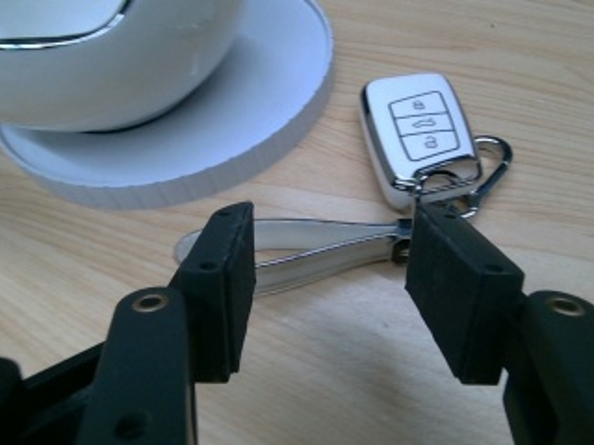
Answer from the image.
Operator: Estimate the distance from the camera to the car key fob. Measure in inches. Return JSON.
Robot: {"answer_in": 5.9}
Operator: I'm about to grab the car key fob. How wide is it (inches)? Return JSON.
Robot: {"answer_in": 1.5}
